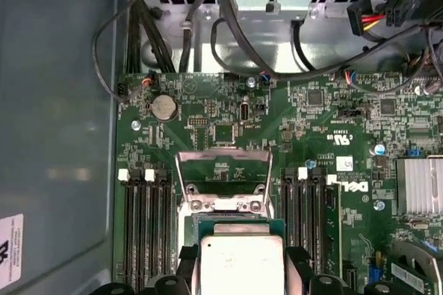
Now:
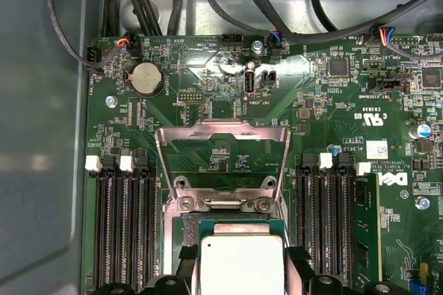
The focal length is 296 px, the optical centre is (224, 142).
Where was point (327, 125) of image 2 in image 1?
[305, 144]
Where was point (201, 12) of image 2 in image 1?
[206, 51]
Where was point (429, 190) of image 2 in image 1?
[384, 195]
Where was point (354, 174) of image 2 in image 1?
[325, 183]
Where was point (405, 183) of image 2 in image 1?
[366, 190]
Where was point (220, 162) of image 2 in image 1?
[222, 173]
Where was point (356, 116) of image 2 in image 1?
[328, 137]
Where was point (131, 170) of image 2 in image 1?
[153, 180]
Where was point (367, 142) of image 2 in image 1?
[337, 157]
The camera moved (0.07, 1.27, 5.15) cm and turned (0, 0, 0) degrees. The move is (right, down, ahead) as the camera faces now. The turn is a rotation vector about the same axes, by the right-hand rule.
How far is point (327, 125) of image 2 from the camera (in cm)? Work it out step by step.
Match in image 1: (305, 144)
Lens distortion: small
Without the rotation = (305, 144) rotated by (0, 0, 0) degrees = (305, 144)
Parallax in x = 305 - 327 = -22 px
Pixels from centre = 305 - 224 = 81 px
Depth = (focal length * move right - pixels from centre * move ahead) / parallax = (296 * 0.07 - 81 * 5.15) / (-22) = (20.72 - 417.15) / (-22) = -396.43 / (-22) = 18.0 cm
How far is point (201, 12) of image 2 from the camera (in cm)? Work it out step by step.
Match in image 1: (206, 51)
Lens distortion: small
Without the rotation = (206, 51) rotated by (0, 0, 0) degrees = (206, 51)
Parallax in y = 51 - 12 = 39 px
Pixels from centre = 51 - 142 = -91 px
Depth = (focal length * move down - pixels from centre * move ahead) / parallax = (296 * 1.27 - (-91) * 5.15) / 39 = (375.92 - (-468.65)) / 39 = 844.57 / 39 = 21.7 cm
